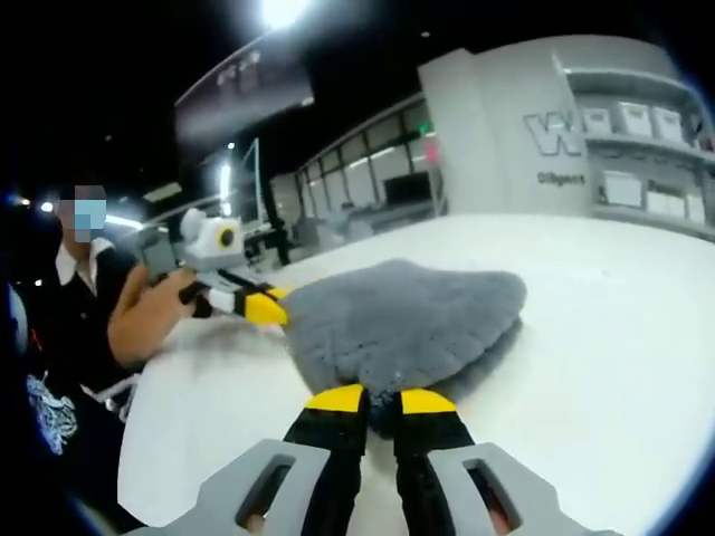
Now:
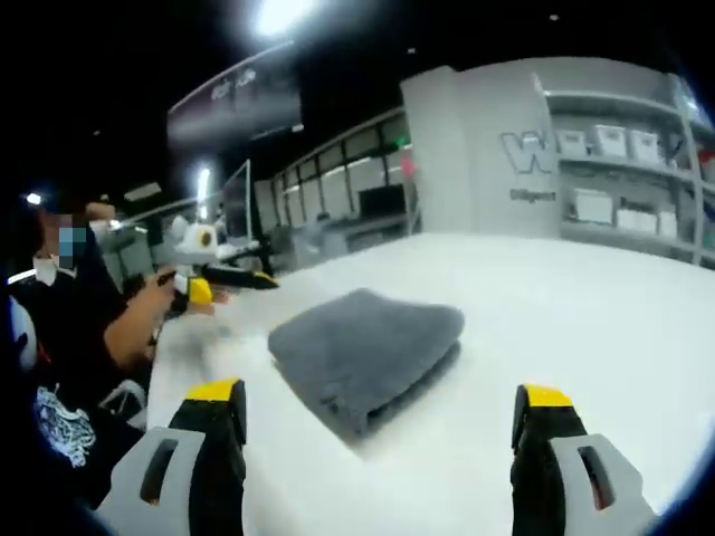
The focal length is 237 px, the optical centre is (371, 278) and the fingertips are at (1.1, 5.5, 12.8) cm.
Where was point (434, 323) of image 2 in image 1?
[491, 291]
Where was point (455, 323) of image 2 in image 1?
[517, 291]
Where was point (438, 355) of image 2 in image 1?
[499, 330]
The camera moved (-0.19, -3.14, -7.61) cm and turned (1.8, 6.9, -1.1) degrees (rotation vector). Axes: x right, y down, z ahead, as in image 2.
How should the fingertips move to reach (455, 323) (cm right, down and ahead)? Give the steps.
In image 1: (517, 291)
Lens distortion: too large to triangulate
Estimated depth ~ 24.7 cm
Right of the camera ~ 9.2 cm
Down from the camera ~ 5.0 cm
Offset = (right, down, depth) - fingertips = (9.2, 5.0, 24.7) - (1.1, 5.5, 12.8) = (8.1, -0.5, 11.9) cm
Between the fingers? no
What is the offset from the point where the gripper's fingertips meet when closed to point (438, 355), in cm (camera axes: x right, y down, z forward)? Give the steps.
In image 1: (499, 330)
Lens distortion: too large to triangulate
Estimated depth ~ 21.5 cm
Right of the camera ~ 6.5 cm
Down from the camera ~ 7.5 cm
Offset = (right, down, depth) - fingertips = (6.5, 7.5, 21.5) - (1.1, 5.5, 12.8) = (5.4, 2.0, 8.7) cm
Between the fingers? no
